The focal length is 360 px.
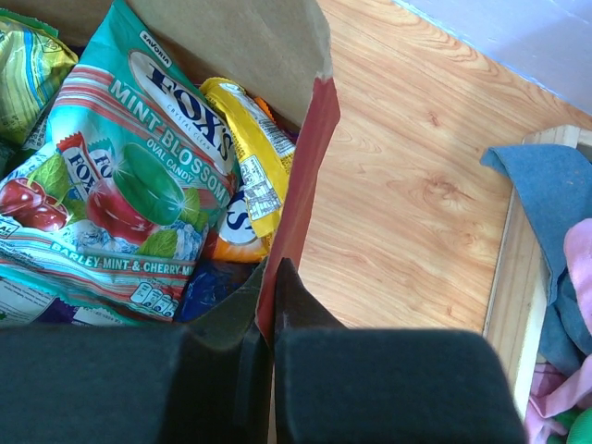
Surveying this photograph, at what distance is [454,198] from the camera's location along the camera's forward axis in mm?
366

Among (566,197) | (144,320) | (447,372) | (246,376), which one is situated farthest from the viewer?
(566,197)

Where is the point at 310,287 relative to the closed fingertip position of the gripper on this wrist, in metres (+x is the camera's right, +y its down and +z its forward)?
(0.022, 0.044, 0.192)

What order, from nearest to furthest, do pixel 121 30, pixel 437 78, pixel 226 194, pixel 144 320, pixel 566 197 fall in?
pixel 121 30 < pixel 144 320 < pixel 226 194 < pixel 566 197 < pixel 437 78

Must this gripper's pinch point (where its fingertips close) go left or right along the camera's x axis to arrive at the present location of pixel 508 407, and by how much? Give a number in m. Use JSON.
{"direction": "right", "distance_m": 0.024}

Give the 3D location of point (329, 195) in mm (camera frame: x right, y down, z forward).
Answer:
(35, -23, 344)

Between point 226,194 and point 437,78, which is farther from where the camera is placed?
point 437,78

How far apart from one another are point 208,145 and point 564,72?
0.359m

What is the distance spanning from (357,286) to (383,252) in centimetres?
4.1

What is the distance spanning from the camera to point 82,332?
0.033m

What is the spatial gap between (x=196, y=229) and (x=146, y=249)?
3.4cm

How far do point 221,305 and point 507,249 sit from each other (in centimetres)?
35.8

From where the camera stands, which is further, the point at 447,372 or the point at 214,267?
the point at 214,267

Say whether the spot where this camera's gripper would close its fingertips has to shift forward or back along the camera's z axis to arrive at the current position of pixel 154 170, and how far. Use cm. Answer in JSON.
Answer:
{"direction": "forward", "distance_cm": 4.6}

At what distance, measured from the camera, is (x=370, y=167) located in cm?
35.1

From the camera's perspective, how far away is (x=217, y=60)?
215mm

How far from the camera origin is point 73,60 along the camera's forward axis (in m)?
0.174

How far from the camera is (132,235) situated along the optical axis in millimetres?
189

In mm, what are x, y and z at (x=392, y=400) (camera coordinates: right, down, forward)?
(8, 15, 29)

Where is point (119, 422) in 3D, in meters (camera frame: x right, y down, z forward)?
(-0.014, 0.016, 0.028)

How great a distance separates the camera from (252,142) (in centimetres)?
24.3

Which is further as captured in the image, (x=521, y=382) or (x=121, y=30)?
(x=521, y=382)

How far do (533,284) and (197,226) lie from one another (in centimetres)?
30.0

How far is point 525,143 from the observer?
0.368 metres

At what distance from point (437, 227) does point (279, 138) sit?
0.203m

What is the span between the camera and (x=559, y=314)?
13.36 inches

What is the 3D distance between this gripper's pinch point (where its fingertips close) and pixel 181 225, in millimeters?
88
